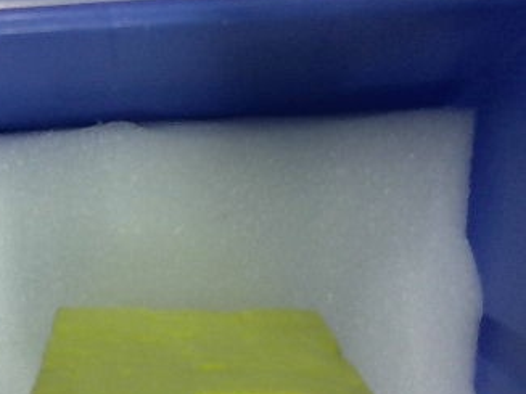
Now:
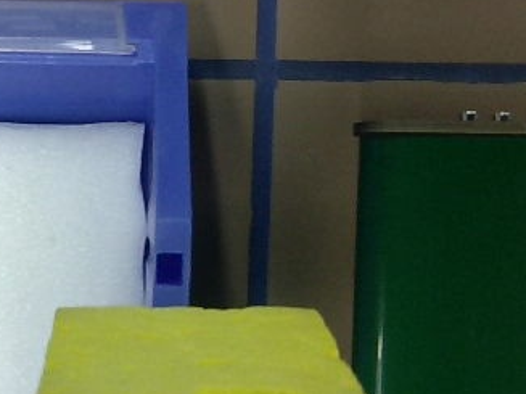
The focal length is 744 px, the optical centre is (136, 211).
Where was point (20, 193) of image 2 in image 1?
[238, 254]
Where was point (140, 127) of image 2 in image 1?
[463, 114]
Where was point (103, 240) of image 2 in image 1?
[398, 327]
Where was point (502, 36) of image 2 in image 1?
out of view
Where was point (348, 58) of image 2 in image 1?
out of view
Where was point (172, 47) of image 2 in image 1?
out of view
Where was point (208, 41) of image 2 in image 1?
out of view
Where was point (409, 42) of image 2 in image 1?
out of view
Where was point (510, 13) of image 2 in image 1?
out of view
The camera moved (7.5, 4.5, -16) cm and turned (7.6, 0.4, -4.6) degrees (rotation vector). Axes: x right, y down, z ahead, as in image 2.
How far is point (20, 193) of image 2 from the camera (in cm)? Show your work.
Same point in image 1: (238, 254)
Lens distortion: small
Corrected for the turn = (238, 254) rotated by (-7.6, -0.4, 4.6) degrees = (227, 362)
Disparity in x = 227 - 20 = 207 px
Pixels from centre = 227 - 136 = 91 px
Depth = (focal length × move right - pixels from centre × move ahead) / disparity = (744 × 7.5 - 91 × (-16)) / 207 = (5580 - (-1456)) / 207 = 7036 / 207 = 34.0 cm
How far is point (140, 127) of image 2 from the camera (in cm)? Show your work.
Same point in image 1: (463, 114)
Lens distortion: small
Corrected for the turn = (463, 114) rotated by (-7.6, -0.4, 4.6) degrees = (458, 239)
Disparity in x = 458 - 140 = 318 px
Pixels from centre = 458 - 136 = 322 px
Depth = (focal length × move right - pixels from centre × move ahead) / disparity = (744 × 7.5 - 322 × (-16)) / 318 = (5580 - (-5152)) / 318 = 10732 / 318 = 33.7 cm
